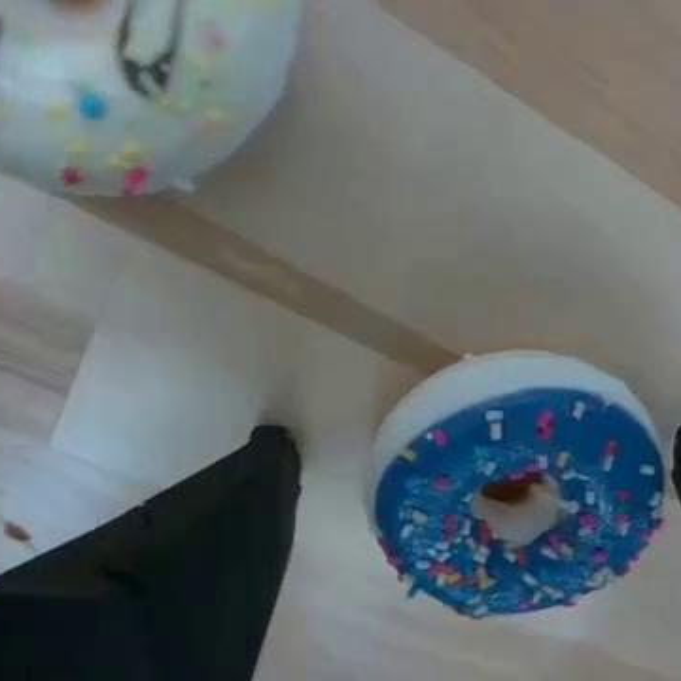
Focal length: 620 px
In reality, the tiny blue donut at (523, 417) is 41 mm wide.
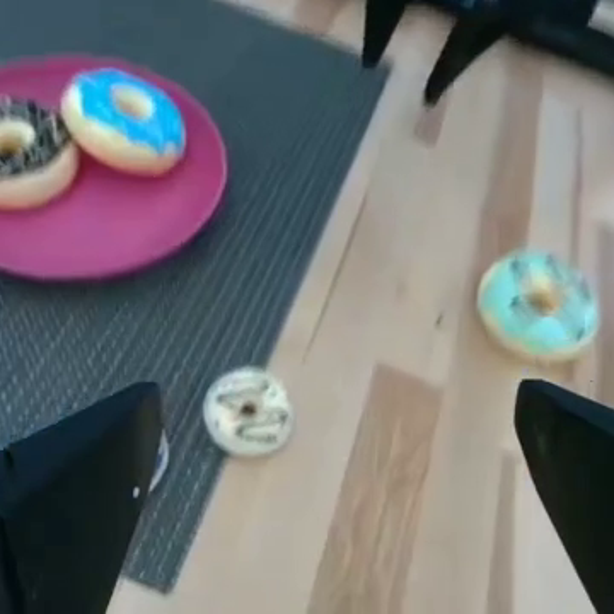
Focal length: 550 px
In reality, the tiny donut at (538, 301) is 79 mm wide.
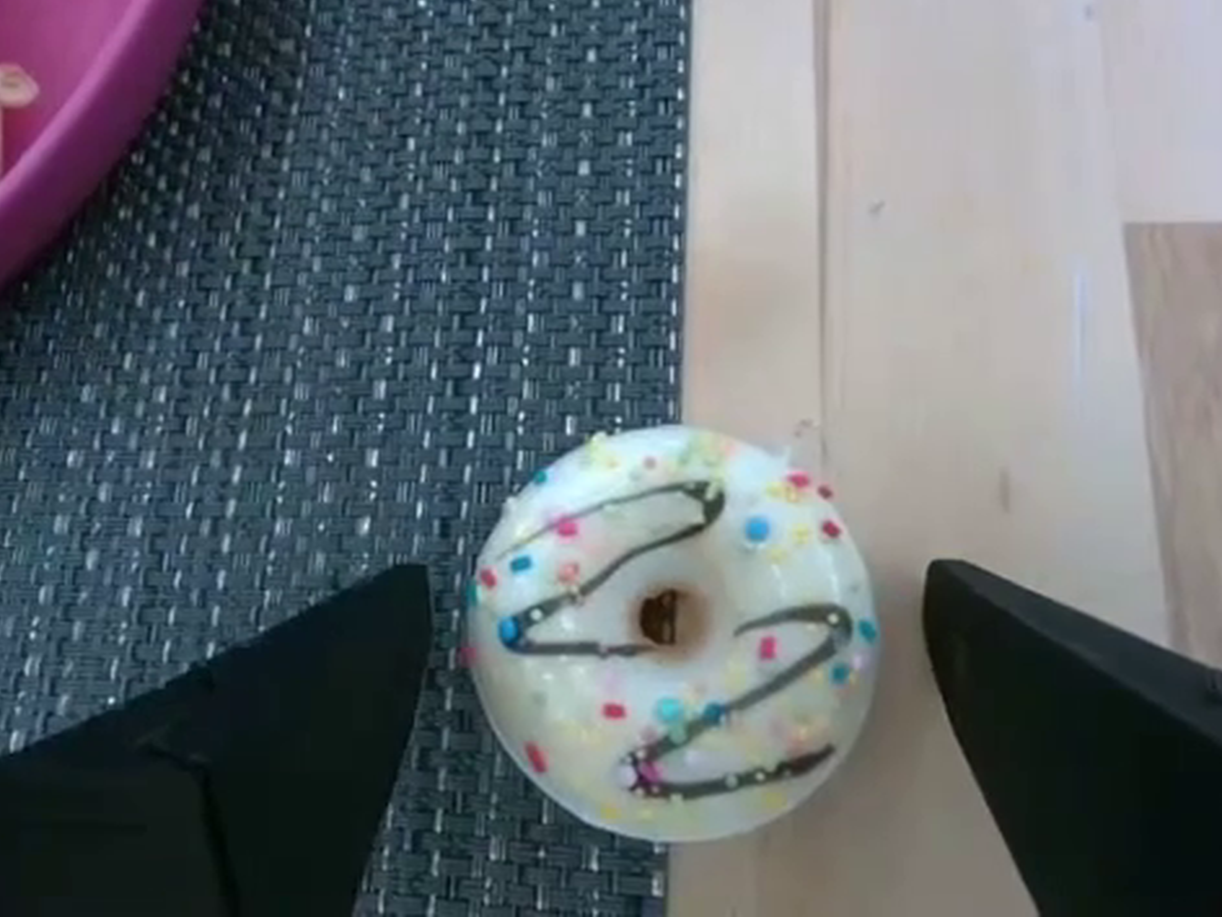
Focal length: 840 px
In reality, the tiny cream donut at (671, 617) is 48 mm wide.
